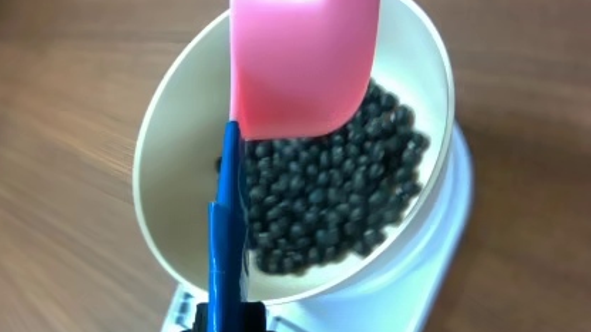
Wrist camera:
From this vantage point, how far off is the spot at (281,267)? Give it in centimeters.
25.0cm

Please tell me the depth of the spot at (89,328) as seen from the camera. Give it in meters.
0.368m

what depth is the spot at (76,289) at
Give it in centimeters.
39.1cm

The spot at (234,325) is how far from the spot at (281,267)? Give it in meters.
0.177m

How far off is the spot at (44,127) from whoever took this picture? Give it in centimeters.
50.9cm

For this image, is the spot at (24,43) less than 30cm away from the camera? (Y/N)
N

